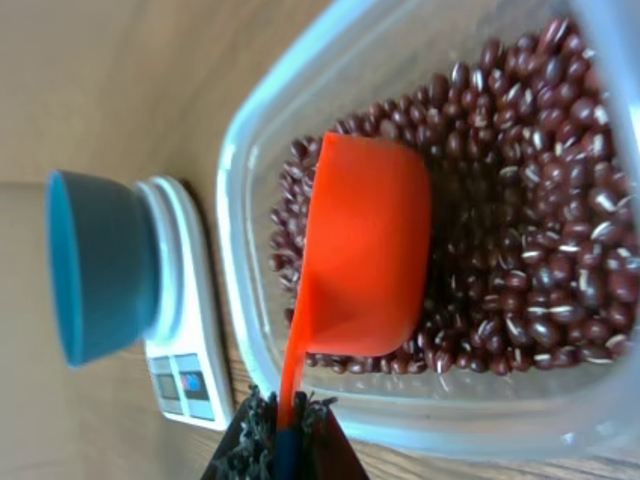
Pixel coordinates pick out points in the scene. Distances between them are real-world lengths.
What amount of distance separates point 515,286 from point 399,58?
0.074 metres

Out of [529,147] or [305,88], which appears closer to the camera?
[529,147]

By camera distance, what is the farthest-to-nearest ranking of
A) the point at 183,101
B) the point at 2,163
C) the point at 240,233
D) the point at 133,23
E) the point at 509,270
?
the point at 2,163 > the point at 133,23 > the point at 183,101 > the point at 240,233 > the point at 509,270

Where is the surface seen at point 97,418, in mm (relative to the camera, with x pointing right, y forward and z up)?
(-397, 848, -319)

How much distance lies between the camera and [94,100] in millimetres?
724

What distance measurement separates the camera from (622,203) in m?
0.112

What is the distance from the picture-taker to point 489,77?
0.146 meters

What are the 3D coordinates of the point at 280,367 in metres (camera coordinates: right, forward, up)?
(-0.015, 0.183, -0.048)

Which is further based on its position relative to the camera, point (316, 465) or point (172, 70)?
point (172, 70)

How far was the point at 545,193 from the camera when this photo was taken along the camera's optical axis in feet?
0.438

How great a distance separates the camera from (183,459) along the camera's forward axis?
0.483 metres

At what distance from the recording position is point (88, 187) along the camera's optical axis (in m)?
0.364

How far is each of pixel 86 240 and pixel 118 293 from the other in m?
0.045

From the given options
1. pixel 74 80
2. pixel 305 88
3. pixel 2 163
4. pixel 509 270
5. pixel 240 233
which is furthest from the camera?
pixel 2 163

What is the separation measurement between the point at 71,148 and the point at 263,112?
85.5cm

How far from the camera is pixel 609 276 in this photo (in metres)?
0.113

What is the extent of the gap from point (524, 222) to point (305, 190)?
0.087 m

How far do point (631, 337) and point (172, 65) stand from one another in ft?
1.440

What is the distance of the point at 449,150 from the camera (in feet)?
0.511

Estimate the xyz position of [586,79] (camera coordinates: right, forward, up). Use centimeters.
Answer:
(6.5, 12.1, 3.9)

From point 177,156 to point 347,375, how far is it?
1.104ft

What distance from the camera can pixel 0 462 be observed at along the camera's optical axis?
0.975 m

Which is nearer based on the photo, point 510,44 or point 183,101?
point 510,44
